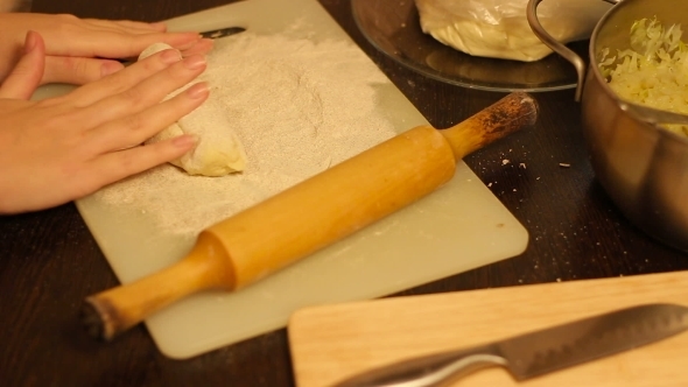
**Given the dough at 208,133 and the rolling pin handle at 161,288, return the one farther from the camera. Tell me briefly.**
The dough is farther.

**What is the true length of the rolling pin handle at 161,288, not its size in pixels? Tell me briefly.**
It comes to about 0.108 meters.

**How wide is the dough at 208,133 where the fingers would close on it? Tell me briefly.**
The dough at 208,133: about 0.056 meters.

